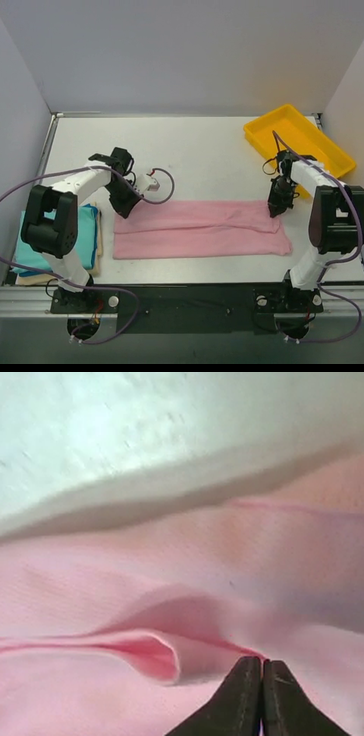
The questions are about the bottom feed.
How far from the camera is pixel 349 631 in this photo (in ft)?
0.538

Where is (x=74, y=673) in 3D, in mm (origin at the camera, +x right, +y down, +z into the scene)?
(-36, 41, 192)

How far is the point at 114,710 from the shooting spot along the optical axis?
20.2cm

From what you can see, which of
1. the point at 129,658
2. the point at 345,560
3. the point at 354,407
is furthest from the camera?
the point at 129,658

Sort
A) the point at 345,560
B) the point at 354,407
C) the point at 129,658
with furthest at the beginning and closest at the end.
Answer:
the point at 129,658, the point at 345,560, the point at 354,407

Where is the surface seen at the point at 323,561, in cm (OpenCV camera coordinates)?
(3.9, 0.2, 14.7)

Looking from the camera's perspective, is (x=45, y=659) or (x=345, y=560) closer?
(x=345, y=560)

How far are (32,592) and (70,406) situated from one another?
59 mm

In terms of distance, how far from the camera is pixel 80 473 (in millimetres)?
148

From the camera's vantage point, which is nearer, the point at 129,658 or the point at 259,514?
the point at 259,514

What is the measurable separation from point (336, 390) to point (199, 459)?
0.121 feet

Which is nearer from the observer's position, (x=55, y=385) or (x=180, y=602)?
(x=55, y=385)

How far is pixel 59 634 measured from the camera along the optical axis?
0.179 meters

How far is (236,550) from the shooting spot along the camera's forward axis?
14.9 cm

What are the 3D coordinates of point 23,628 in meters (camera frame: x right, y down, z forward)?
(-0.049, 0.024, 0.179)

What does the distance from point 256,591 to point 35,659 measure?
80 mm

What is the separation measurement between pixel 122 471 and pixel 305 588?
5.9cm

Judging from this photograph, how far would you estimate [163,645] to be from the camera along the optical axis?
0.567 ft

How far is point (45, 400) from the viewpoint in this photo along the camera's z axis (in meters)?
0.136

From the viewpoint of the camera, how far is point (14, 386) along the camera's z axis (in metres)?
0.135

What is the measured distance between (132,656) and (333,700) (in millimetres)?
70

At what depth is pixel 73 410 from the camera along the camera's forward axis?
0.137m
